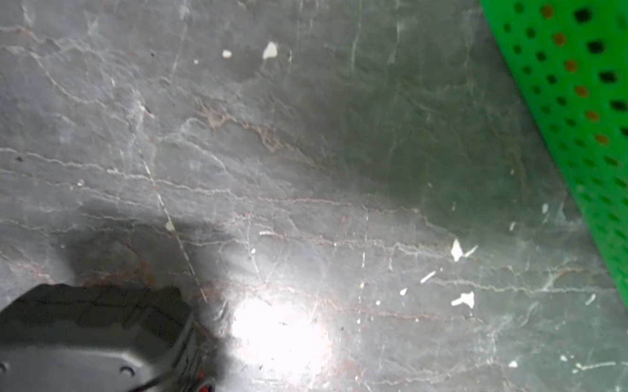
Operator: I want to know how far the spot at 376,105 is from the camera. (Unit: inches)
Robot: Around 4.9 inches.
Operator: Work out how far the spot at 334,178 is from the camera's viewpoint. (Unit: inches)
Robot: About 5.1 inches.
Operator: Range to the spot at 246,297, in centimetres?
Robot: About 14.0 centimetres from the camera.
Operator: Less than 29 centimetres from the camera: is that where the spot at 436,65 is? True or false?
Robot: true
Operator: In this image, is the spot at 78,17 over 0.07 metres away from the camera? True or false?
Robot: true
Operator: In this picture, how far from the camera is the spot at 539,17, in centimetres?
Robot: Close to 8.6 centimetres.
